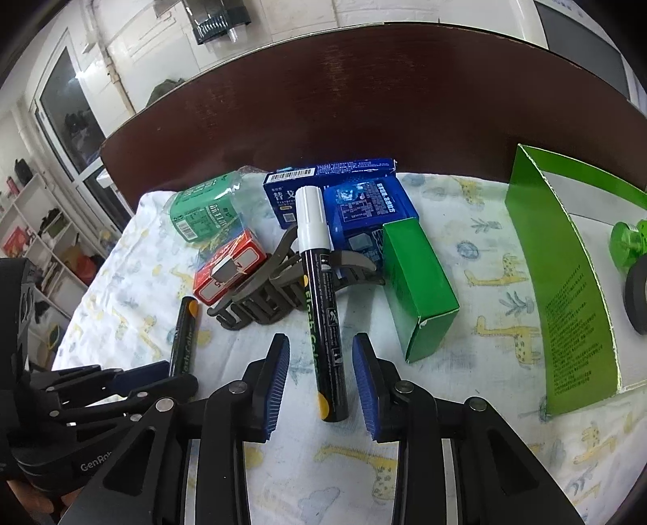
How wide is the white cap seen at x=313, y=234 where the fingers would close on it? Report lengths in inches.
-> 0.7 in.
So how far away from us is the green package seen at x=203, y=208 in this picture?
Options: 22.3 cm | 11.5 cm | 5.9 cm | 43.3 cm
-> 22.3 cm
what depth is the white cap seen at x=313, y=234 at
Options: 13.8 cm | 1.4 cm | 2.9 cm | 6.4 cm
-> 13.8 cm
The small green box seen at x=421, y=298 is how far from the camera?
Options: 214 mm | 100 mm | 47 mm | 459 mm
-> 100 mm
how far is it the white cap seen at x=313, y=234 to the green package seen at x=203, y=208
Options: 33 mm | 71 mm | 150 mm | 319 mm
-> 150 mm
